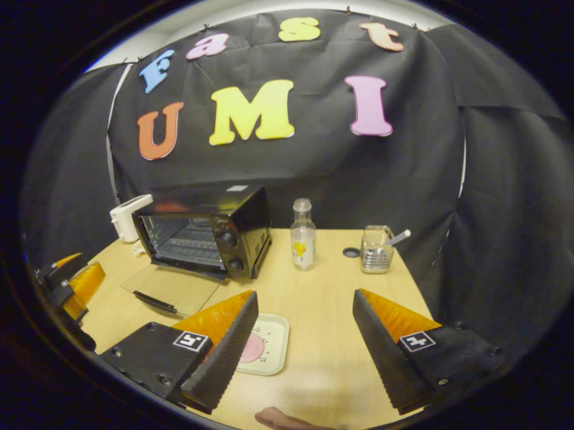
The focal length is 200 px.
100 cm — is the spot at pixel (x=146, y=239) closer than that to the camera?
Yes
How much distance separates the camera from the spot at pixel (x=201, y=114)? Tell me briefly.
About 66.8 cm from the camera.
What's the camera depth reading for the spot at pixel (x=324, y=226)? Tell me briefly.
Looks like 78.1 cm.
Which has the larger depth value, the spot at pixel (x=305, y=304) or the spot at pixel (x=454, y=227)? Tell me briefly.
I think the spot at pixel (x=454, y=227).
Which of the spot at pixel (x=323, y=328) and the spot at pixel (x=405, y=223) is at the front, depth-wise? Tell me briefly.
The closer one is the spot at pixel (x=323, y=328).
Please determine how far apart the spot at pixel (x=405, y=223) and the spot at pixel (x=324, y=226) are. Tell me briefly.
Close to 35.8 cm.
